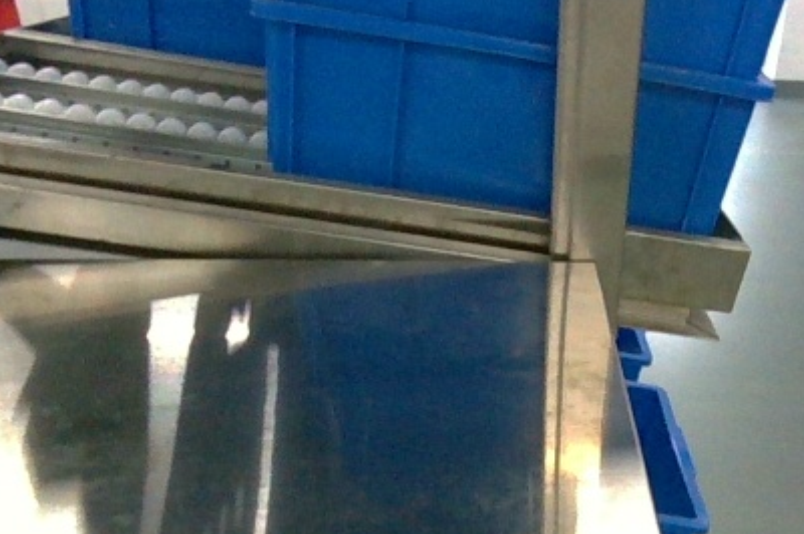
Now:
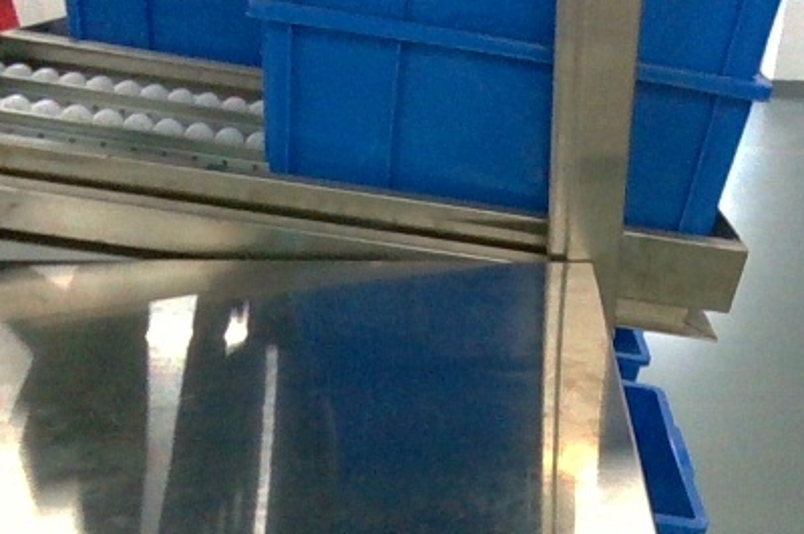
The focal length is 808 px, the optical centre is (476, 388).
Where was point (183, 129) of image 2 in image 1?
[186, 128]
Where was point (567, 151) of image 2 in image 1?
[570, 151]
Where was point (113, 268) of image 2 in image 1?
[116, 266]
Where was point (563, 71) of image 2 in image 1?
[567, 71]
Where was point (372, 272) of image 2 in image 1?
[375, 271]
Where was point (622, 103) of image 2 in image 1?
[625, 103]
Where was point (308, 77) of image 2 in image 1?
[311, 76]
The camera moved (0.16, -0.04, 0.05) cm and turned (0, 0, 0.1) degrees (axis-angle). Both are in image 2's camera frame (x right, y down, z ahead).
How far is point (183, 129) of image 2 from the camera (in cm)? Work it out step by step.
Match in image 1: (186, 128)
Lens distortion: small
Without the rotation = (186, 128) rotated by (0, 0, -0.1) degrees = (186, 129)
Parallax in x = 186 - 183 = 3 px, too small to triangulate
Estimated depth: about 97.6 cm
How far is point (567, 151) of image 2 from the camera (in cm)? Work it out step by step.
Match in image 1: (570, 151)
Lens distortion: small
Without the rotation = (570, 151) rotated by (0, 0, -0.1) degrees = (570, 151)
Parallax in x = 570 - 567 = 3 px, too small to triangulate
Estimated depth: about 67.7 cm
